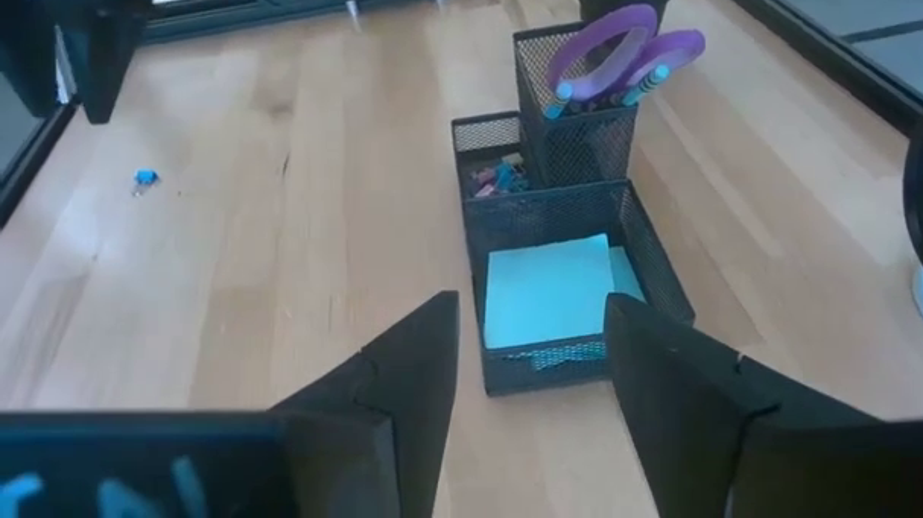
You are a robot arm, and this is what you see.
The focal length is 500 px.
**Question:** Straight-line distance, gripper fingertips to the blue pen at (657,76)? Reply in plain English.
**Answer:** The blue pen at (657,76) sits 15.1 centimeters from the gripper's fingertips.

